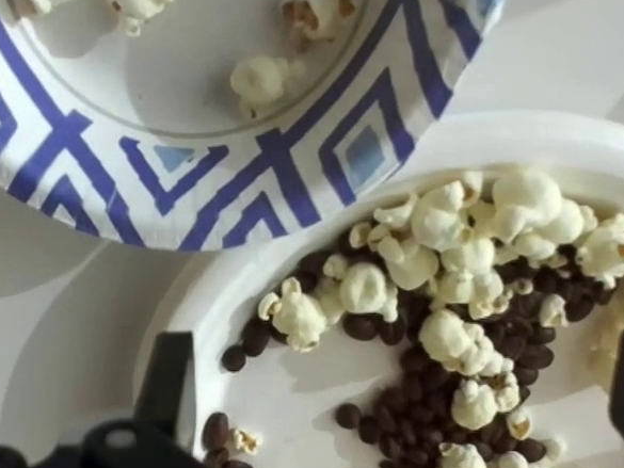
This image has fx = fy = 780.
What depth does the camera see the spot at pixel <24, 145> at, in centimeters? It's roughly 19cm from the lens.
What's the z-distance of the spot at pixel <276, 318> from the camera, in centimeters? Looks like 23cm.
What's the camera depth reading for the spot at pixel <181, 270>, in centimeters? Roughly 22cm.
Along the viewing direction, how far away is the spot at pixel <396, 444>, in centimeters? Approximately 25cm.
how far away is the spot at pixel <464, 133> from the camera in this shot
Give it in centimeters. About 21cm.
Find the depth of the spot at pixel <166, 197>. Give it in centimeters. 20cm.
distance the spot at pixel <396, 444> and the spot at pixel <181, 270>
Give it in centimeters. My estimate is 9cm.
